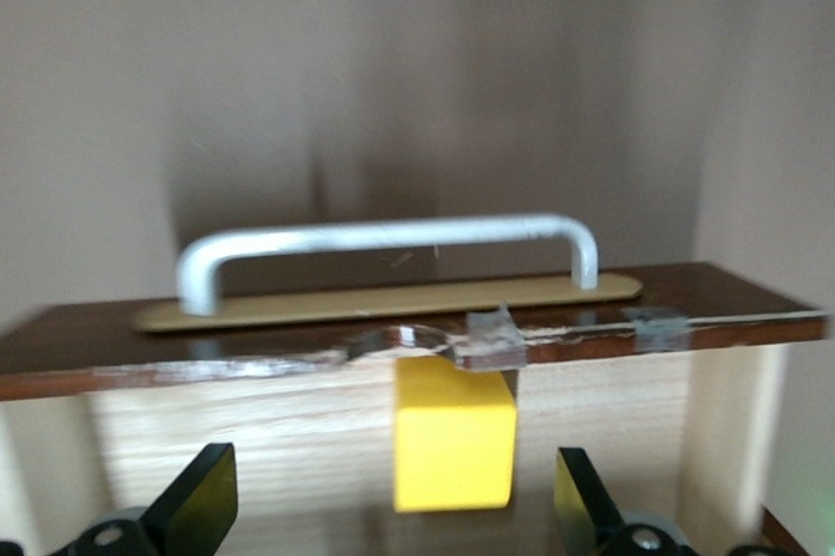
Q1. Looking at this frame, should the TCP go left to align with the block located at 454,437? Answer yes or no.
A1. No

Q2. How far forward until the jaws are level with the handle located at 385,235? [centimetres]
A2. 2.8cm

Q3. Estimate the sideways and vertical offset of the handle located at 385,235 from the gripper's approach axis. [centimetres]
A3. Left by 0.7cm, up by 6.6cm

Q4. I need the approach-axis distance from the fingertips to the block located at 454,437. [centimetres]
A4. 4.1cm

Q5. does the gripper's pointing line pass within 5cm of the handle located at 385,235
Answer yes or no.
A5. No

